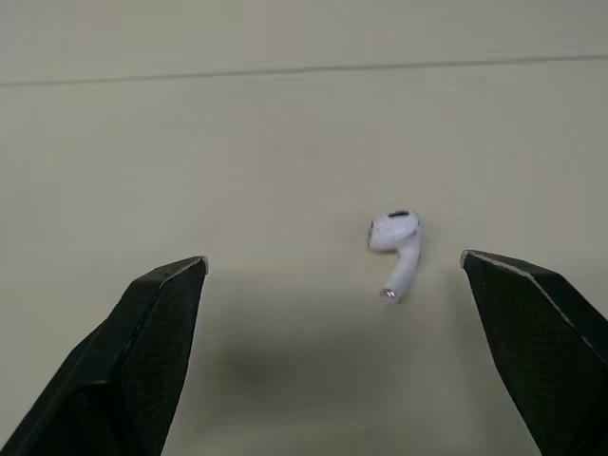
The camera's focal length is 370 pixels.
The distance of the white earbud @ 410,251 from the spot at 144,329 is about 3.1 inches.
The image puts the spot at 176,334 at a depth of 3.1 inches.
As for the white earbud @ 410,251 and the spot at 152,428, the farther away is the white earbud @ 410,251.
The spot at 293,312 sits 4.2 inches from the camera.
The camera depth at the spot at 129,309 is 2.6 inches.
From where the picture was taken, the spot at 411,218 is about 4.5 inches away.
